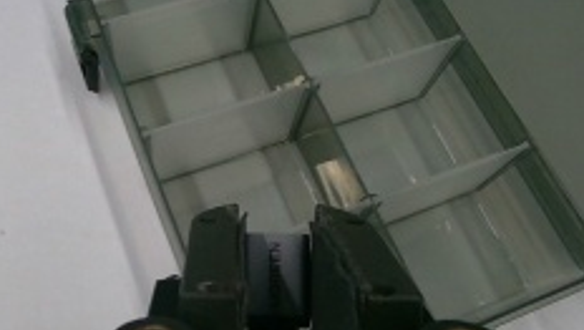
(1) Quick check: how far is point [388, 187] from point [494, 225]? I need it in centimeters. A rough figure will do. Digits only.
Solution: 5
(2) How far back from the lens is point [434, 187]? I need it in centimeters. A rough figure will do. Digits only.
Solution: 20
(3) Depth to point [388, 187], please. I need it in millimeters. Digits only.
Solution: 235
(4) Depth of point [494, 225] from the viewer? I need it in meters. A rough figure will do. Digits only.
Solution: 0.24
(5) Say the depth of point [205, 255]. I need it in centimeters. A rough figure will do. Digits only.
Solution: 8
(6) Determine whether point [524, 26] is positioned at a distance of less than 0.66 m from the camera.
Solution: yes
